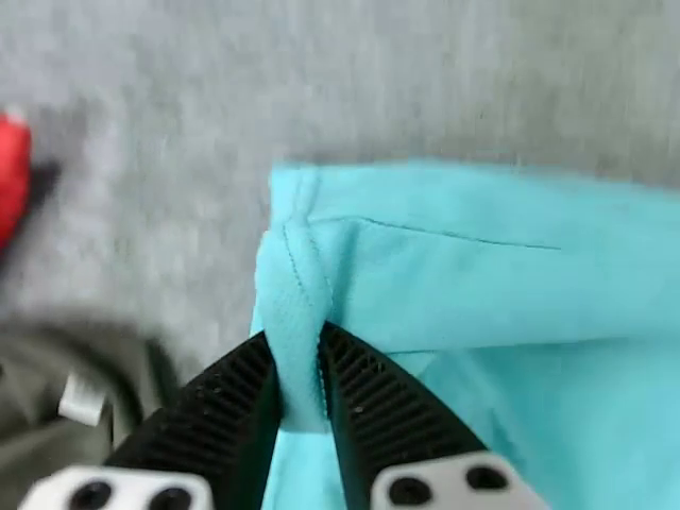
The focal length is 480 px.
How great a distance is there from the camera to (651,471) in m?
0.15

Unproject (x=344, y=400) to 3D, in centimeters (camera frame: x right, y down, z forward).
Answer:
(0.4, 3.1, 10.0)

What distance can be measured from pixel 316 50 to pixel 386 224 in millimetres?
83

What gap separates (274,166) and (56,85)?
3.49 inches

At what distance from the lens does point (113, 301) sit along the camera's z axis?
19.9 centimetres

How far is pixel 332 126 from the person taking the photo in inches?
7.57

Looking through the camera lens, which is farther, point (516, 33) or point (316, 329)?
point (516, 33)

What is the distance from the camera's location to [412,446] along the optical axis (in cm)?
8.5

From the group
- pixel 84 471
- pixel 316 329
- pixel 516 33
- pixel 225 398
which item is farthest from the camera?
pixel 516 33

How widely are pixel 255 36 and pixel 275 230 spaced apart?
0.289 ft

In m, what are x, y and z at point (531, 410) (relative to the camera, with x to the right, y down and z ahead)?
(0.065, 0.051, 0.154)

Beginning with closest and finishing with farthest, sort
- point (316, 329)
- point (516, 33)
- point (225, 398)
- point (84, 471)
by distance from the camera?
point (84, 471)
point (225, 398)
point (316, 329)
point (516, 33)

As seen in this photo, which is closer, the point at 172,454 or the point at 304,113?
the point at 172,454

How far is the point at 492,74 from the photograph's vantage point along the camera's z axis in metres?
0.19

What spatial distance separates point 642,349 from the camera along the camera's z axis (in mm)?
149

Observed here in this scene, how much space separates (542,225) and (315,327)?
79 mm

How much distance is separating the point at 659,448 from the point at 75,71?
0.795 feet

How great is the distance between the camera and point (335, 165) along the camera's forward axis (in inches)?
7.66

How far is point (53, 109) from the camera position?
188 mm

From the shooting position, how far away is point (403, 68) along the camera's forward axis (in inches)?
7.45

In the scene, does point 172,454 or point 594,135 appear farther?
point 594,135

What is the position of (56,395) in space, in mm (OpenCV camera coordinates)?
(-100, 54, 178)

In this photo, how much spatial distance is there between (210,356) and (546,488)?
0.436 feet
